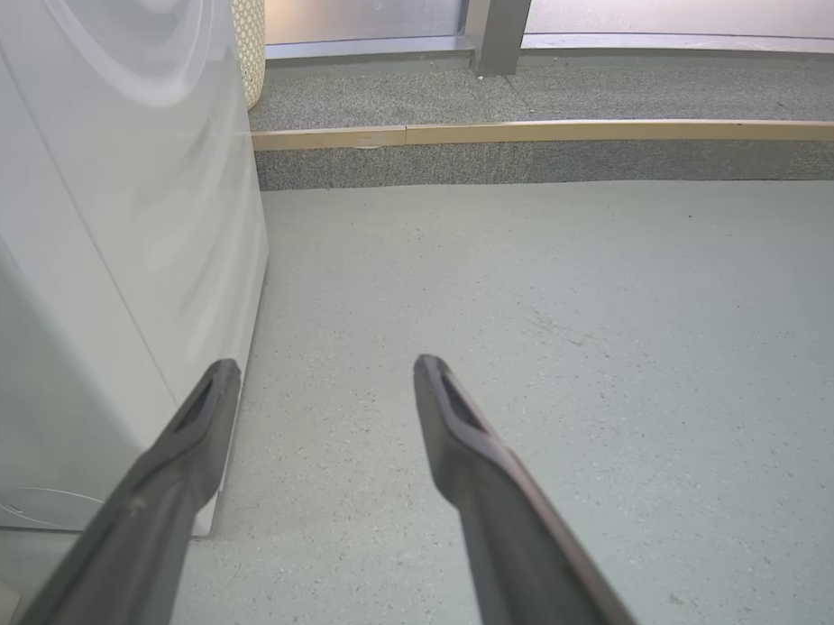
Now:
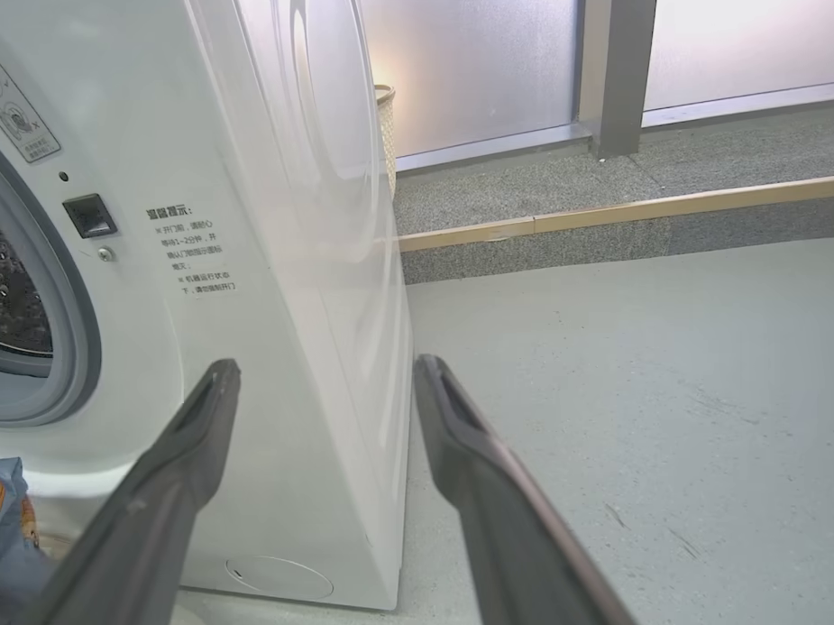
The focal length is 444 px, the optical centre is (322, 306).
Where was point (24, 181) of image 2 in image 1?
out of view
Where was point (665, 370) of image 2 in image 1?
[508, 291]
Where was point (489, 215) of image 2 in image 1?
[362, 120]
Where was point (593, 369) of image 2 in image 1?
[444, 287]
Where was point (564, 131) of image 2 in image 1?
[449, 41]
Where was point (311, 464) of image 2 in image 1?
[47, 383]
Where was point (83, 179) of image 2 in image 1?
out of view
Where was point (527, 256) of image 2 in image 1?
[397, 170]
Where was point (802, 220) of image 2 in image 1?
[646, 159]
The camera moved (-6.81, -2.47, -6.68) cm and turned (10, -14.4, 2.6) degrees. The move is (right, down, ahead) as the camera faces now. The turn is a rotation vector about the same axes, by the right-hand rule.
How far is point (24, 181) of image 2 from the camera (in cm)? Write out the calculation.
In image 1: out of view, so can't triangulate
Estimated depth: about 22.7 cm
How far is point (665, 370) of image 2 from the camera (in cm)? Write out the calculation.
In image 1: (508, 291)
Lens distortion: too large to triangulate
Estimated depth: about 64.0 cm
